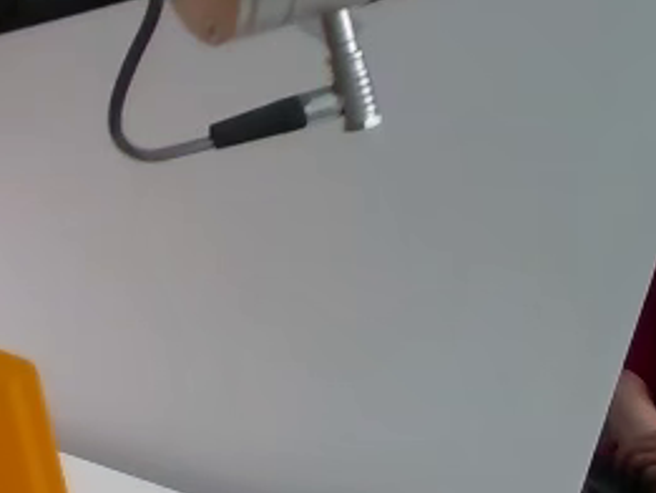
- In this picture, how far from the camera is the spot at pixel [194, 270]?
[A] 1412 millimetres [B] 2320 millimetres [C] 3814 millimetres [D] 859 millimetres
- [D]
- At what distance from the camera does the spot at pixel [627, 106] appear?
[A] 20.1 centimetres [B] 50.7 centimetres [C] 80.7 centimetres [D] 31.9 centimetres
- [C]
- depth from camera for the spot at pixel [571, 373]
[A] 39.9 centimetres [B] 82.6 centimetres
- [B]
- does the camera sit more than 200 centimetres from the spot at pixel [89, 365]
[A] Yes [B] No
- [B]
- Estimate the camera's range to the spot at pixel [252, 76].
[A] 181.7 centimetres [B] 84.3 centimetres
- [B]
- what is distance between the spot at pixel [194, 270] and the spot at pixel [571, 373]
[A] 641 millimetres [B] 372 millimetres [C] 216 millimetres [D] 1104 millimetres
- [C]
